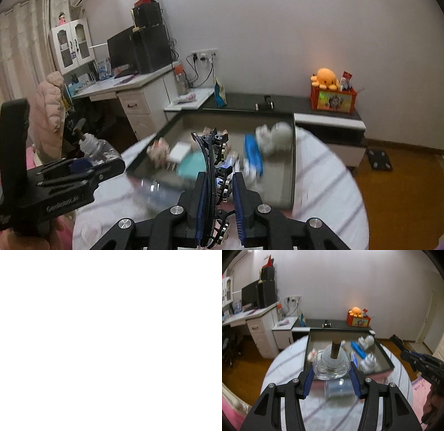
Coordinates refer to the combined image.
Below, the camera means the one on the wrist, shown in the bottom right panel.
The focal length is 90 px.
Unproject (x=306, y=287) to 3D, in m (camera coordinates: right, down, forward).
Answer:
(-0.354, -0.765, 1.006)

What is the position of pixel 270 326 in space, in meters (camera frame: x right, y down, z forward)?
(-0.790, -0.202, 0.912)

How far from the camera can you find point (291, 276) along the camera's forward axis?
857 millimetres

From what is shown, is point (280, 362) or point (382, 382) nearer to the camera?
point (382, 382)

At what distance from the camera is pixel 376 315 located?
1.346 metres

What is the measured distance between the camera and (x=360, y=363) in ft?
0.854

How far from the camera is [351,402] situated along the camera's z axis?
181 millimetres

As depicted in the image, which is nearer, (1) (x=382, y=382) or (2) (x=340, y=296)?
(1) (x=382, y=382)

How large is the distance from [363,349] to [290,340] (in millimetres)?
1022

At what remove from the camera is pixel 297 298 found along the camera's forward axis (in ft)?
3.541

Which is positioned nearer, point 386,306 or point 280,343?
point 280,343

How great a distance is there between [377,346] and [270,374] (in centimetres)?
40.8

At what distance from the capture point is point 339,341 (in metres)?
0.092

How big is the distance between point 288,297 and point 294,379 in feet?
4.382

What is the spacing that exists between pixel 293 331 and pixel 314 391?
95.4cm

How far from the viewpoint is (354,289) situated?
1.076 meters

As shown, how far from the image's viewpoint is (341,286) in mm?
1040
